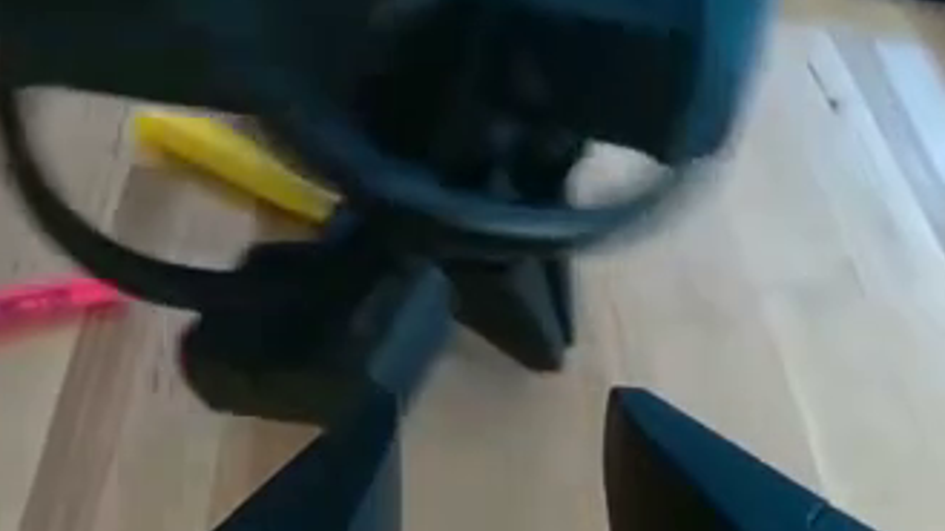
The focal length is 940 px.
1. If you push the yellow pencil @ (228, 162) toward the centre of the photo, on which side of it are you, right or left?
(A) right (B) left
(B) left
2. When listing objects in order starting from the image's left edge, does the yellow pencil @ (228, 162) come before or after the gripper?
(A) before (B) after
(A) before
